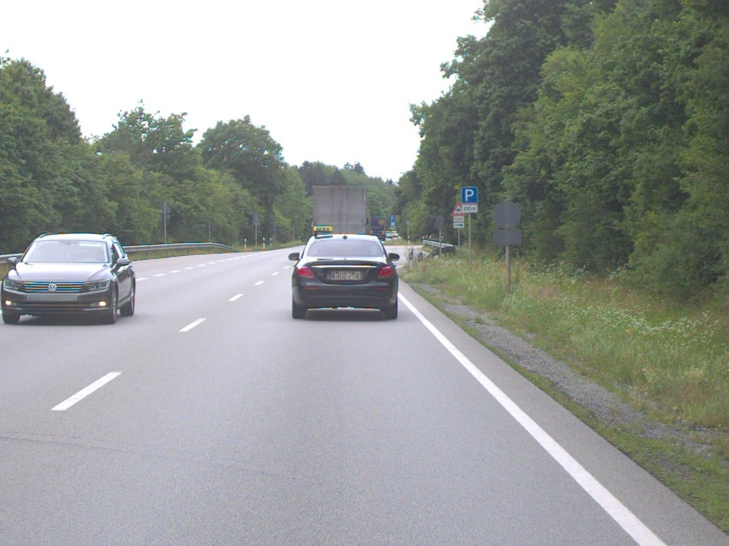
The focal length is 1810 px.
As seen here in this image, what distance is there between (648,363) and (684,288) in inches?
782

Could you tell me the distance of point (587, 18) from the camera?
77221 mm

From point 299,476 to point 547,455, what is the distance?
2014mm

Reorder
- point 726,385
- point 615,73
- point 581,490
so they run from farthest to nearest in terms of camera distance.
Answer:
point 615,73 > point 726,385 > point 581,490

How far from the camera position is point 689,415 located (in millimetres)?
15119

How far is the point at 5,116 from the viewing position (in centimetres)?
7869

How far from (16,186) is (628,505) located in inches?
2701

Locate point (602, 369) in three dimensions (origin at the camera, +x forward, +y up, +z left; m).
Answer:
(20.16, -1.07, -2.65)

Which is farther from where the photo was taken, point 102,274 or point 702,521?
point 102,274

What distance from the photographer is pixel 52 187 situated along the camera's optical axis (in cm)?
7786

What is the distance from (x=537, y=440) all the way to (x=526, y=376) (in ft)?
18.9

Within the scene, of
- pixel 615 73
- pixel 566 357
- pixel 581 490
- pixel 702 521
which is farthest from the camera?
pixel 615 73

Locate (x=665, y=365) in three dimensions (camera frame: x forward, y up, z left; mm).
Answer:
(20456, -1030, -3388)

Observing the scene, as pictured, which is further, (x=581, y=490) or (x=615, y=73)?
(x=615, y=73)

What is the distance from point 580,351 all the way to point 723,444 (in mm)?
9999

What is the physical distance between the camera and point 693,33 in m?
41.7

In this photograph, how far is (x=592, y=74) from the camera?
2345 inches

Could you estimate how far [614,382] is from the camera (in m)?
18.8

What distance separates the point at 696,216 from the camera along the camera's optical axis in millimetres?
38174

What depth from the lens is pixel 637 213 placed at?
54.4 meters

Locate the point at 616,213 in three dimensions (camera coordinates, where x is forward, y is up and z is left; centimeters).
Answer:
(5719, 186, -795)

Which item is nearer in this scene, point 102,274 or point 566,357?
point 566,357

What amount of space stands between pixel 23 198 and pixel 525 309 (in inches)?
1842
